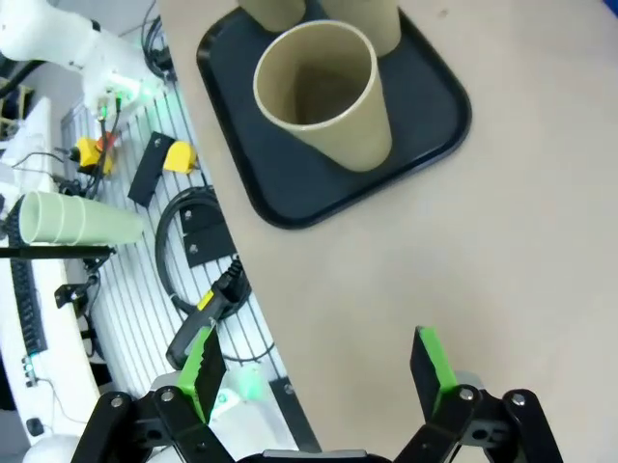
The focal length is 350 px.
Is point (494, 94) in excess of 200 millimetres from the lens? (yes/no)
yes

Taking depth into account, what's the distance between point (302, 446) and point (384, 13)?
Close to 60.5 centimetres.

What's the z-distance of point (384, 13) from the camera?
It's roughly 27.7 centimetres from the lens.

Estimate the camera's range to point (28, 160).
Maybe 74.8 centimetres.

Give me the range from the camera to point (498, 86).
About 31.3 centimetres.

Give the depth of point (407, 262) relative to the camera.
Maybe 34.2 centimetres.

